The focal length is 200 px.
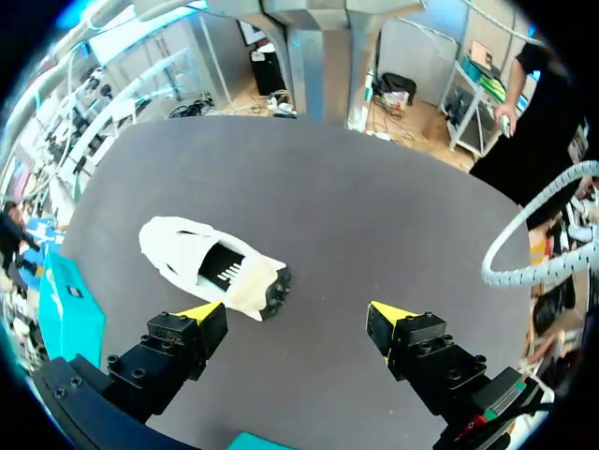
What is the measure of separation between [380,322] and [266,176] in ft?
1.111

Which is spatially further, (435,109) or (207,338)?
(435,109)

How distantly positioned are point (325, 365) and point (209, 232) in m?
0.251

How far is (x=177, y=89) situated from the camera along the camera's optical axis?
80.63 inches

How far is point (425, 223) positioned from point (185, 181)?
50.7cm

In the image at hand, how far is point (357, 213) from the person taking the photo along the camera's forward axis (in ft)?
1.075

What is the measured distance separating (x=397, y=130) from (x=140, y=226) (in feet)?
6.115

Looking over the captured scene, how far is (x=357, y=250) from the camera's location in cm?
30.2

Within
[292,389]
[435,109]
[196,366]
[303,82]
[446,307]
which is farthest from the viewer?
[435,109]

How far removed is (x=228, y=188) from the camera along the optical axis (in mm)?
370

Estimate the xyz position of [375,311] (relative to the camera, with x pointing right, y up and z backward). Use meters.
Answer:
(0.043, -0.045, -0.098)

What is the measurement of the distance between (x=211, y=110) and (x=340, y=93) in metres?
1.872

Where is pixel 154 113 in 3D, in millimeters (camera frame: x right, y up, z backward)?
(-2267, 1840, -2124)

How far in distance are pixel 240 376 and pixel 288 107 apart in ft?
4.353

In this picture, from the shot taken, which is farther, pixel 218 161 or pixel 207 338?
pixel 218 161

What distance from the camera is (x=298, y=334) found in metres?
0.259

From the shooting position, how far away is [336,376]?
0.745 ft

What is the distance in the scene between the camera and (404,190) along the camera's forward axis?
1.111ft

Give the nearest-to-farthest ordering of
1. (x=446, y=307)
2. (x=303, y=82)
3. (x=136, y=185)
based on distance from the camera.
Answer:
(x=446, y=307) < (x=136, y=185) < (x=303, y=82)

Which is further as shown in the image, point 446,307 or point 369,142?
point 369,142

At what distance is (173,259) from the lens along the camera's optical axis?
9.25 inches

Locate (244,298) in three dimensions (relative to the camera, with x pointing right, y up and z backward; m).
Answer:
(-0.056, -0.073, -0.197)

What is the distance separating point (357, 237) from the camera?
12.23 inches
